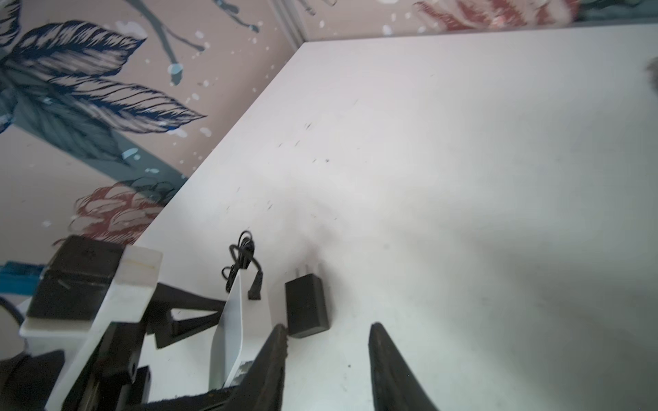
(1) How wide do my fingers need to spread to hold the black power adapter at (305, 294)? In mm, please. A rough figure will do. Number only.
Solution: 39
(2) How far away from the viewer does the black power adapter at (305, 294) sit? In mm, please. A rough figure will do. Number only.
Solution: 233
